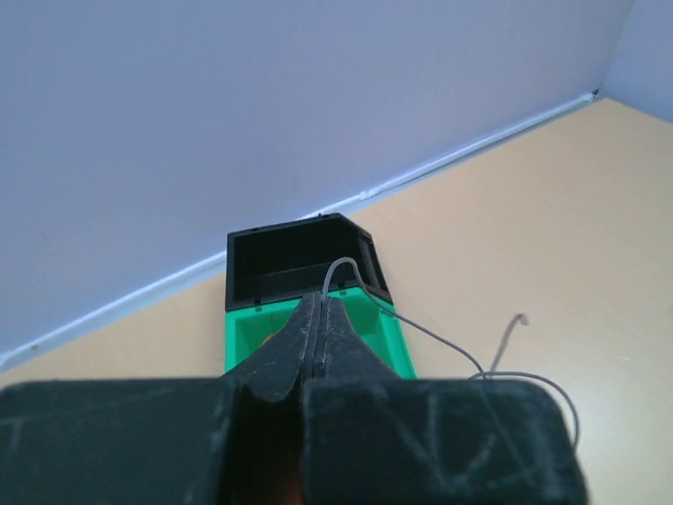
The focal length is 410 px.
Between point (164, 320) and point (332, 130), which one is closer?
point (164, 320)

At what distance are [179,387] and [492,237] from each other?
580 millimetres

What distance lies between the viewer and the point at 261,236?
506 millimetres

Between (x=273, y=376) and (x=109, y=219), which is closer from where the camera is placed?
(x=273, y=376)

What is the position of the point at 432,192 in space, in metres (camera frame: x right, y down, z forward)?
(0.146, -0.104, 0.644)

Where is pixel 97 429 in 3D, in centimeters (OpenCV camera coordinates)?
(-1.9, 1.4, 3.2)

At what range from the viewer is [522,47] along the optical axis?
2.107ft

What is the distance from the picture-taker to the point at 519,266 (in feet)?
1.736

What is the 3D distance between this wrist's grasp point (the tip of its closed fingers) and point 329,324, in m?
0.037

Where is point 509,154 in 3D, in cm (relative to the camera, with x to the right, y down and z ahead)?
(28.7, -17.6, 69.2)

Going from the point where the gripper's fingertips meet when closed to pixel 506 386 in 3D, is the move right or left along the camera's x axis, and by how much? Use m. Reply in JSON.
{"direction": "right", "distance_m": 0.020}

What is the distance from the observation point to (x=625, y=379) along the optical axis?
1.375ft

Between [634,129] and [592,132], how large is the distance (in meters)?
0.070

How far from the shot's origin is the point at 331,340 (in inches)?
3.95

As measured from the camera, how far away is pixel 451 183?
0.654m

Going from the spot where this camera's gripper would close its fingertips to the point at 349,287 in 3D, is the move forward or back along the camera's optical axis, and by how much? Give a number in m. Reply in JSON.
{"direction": "forward", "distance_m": 0.282}

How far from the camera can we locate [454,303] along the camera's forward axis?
50.0 cm

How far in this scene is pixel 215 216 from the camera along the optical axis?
55.5cm

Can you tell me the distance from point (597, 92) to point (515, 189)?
1.276ft

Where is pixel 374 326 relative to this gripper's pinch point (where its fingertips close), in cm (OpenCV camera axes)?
(4.6, 6.0, 31.4)

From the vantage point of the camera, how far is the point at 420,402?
0.110 ft

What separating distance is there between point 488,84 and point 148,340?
0.627m

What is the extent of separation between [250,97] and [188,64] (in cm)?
7.7

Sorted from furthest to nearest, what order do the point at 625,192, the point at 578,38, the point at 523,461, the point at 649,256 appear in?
the point at 578,38 → the point at 625,192 → the point at 649,256 → the point at 523,461

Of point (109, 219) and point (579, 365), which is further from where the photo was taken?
point (109, 219)

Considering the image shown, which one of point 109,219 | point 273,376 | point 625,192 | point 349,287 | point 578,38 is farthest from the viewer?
point 578,38

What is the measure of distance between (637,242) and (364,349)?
59.2cm
